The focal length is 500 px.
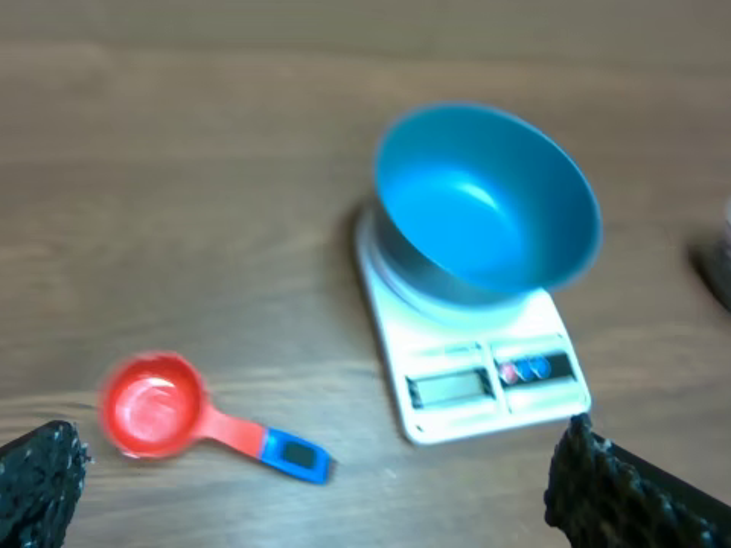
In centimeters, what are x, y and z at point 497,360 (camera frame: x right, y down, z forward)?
(9.9, 6.5, 38.5)

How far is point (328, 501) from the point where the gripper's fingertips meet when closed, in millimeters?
256

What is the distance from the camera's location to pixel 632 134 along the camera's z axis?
0.615 m

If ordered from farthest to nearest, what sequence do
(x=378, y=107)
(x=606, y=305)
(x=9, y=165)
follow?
1. (x=378, y=107)
2. (x=606, y=305)
3. (x=9, y=165)

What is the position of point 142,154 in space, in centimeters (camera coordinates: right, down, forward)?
(-20.0, -10.7, 42.6)

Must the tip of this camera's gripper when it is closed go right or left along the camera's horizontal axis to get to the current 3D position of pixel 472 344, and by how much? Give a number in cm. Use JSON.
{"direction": "right", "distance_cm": 9.0}

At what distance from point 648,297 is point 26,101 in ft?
1.984

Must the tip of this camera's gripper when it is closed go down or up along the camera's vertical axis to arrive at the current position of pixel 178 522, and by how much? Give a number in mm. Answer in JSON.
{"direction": "down", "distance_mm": 119}

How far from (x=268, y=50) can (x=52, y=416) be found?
0.424 metres

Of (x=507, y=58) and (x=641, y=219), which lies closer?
(x=641, y=219)

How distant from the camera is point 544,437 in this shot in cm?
38.6

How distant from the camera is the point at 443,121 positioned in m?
0.397

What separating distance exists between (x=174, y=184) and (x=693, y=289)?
1.643 ft

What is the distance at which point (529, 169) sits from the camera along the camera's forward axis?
16.33 inches

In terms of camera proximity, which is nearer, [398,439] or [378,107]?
[398,439]

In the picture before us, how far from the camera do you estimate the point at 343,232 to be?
437 mm

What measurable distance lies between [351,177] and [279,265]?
0.404ft

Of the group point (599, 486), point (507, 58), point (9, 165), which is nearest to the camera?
point (599, 486)

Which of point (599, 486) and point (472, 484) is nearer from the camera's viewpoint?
point (599, 486)

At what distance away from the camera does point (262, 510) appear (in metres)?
0.309

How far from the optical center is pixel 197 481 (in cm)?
30.8

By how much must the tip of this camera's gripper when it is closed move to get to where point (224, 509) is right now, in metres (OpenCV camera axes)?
(-0.080, 0.114, 0.209)

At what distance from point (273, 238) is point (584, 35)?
0.502 metres

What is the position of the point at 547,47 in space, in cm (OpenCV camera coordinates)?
(22.7, -28.5, 64.0)

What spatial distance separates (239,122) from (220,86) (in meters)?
0.055

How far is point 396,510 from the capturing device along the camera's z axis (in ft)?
1.085

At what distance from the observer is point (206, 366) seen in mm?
346
